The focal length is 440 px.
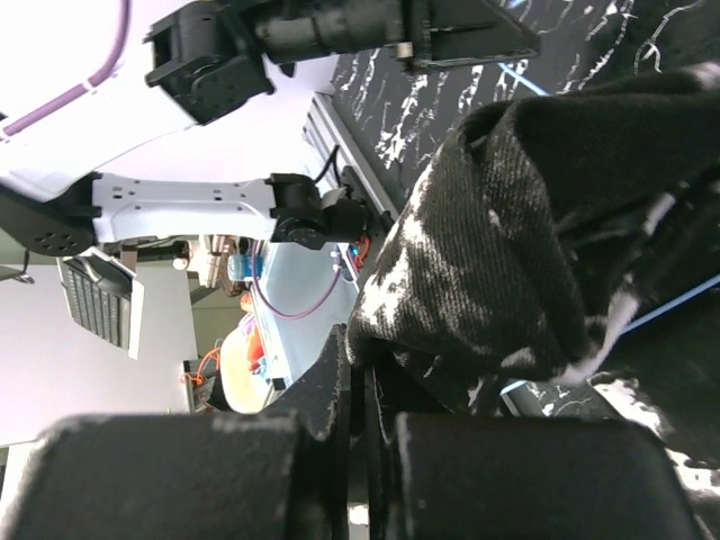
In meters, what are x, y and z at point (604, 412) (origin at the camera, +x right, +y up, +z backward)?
(0.183, -0.105, -0.333)

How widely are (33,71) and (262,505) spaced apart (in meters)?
0.808

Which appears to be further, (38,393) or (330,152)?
(38,393)

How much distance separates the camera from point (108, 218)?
468mm

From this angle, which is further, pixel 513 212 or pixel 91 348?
pixel 91 348

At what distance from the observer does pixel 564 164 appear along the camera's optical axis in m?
0.094

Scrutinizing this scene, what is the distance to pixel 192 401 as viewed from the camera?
8.316 ft

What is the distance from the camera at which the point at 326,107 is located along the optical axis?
0.764 m

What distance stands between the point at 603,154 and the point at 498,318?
1.69 inches

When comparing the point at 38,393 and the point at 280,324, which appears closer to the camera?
the point at 280,324

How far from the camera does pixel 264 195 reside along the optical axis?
1.777 feet

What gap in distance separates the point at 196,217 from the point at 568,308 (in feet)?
1.592

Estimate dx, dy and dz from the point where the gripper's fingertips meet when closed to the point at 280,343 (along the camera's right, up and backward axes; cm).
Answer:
(-17.8, -12.9, -79.9)

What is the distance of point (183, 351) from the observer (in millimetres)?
2673

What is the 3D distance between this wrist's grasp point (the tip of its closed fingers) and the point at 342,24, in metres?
0.260

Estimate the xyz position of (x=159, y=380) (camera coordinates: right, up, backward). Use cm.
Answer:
(-118.4, -61.1, -252.6)

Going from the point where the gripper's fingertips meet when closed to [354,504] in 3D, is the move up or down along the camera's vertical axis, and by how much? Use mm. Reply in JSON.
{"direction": "down", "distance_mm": 28}

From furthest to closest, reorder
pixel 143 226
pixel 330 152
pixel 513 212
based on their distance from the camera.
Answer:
pixel 330 152, pixel 143 226, pixel 513 212

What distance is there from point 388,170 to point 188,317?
2.508 m

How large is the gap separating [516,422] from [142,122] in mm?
405

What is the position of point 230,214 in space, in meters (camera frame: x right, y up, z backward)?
(-0.159, 0.071, -0.520)

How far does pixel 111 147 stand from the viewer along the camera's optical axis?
1.251ft

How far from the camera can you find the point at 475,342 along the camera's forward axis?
94 millimetres

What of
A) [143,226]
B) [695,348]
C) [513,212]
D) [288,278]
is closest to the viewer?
[513,212]

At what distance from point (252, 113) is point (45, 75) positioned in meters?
0.304

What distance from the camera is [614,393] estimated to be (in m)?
0.326

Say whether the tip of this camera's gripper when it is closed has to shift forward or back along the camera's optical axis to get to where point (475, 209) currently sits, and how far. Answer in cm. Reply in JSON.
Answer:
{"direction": "back", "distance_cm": 5.9}
